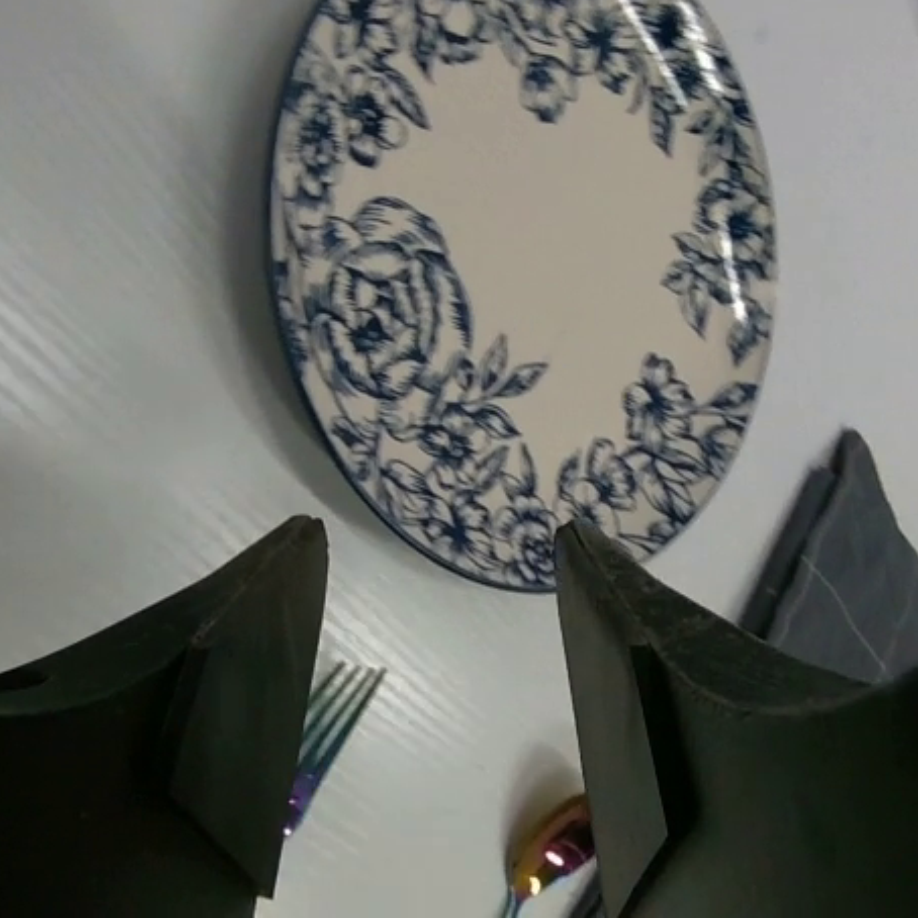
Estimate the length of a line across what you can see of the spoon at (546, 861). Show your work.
True size: about 2.1 cm
Endpoints: (526, 834), (559, 878)
Size in pixels = sqrt((559 - 526)^2 + (878 - 834)^2) = 55 px
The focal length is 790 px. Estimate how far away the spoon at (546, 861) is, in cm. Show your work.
Distance = focal length * true size / size in pixels = 790 * 2.1 / 55 = 30.2 cm
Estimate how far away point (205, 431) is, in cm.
20.8
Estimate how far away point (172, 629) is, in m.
0.092
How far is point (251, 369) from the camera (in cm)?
21.4
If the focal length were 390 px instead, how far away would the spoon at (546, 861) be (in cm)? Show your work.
Distance = focal length * true size / size in pixels = 390 * 2.1 / 55 = 14.9 cm
